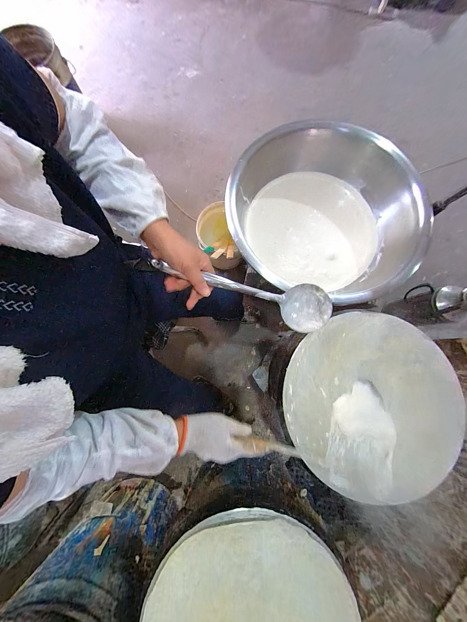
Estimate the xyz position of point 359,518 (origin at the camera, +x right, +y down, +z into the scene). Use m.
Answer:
(0.574, 0.951, 0.973)

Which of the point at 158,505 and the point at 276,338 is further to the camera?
the point at 276,338

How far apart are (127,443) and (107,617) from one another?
0.434 meters

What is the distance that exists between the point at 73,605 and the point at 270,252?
3.269 ft

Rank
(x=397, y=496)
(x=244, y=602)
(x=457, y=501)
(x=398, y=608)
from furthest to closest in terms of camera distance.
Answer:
(x=457, y=501) > (x=398, y=608) > (x=397, y=496) > (x=244, y=602)

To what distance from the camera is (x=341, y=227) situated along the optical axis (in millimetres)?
835

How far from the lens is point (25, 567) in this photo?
741 millimetres

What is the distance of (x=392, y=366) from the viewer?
1.550 feet

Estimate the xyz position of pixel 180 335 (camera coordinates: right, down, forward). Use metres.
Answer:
(-0.263, 0.122, 1.063)

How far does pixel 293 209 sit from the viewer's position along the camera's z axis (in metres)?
0.830

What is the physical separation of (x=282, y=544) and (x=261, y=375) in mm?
395

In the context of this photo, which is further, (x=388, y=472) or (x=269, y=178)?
(x=269, y=178)

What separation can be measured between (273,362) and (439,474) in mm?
438

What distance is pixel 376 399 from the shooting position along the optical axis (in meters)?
0.454

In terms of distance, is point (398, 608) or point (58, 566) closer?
point (58, 566)

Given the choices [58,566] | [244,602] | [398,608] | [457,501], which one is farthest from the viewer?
[457,501]

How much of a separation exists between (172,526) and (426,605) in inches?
34.75

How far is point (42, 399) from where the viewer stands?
0.186 metres

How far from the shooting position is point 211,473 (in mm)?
602

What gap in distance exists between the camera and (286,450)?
0.426 m

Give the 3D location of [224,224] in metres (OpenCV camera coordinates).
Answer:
(-0.044, -0.426, 1.051)

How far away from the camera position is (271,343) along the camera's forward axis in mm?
1130

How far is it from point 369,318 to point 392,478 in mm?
332
